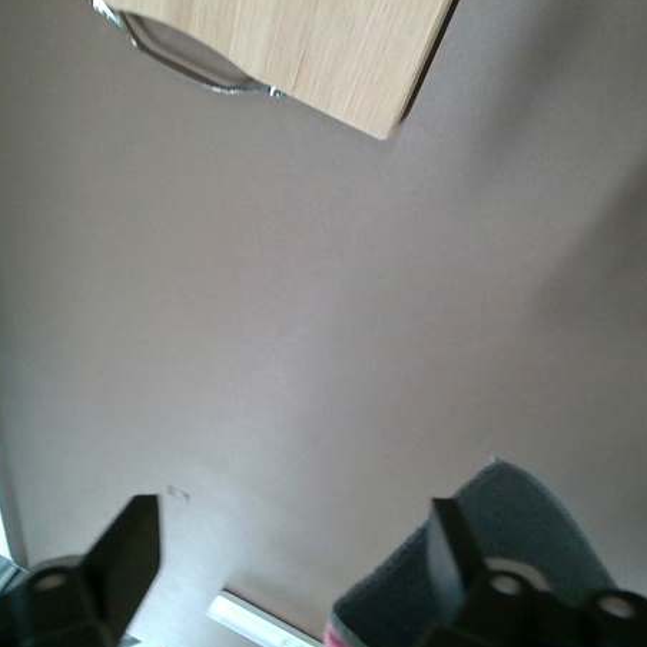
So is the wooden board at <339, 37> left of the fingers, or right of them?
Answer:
right
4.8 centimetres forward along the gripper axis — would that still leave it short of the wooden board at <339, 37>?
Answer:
yes
